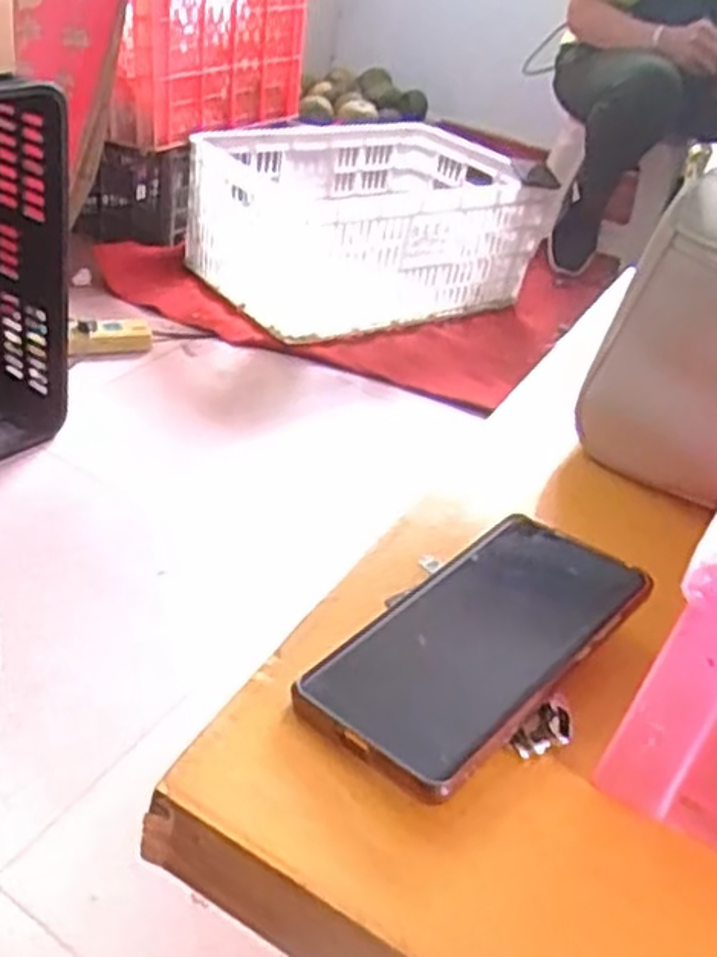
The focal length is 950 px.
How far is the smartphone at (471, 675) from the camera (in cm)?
40.1
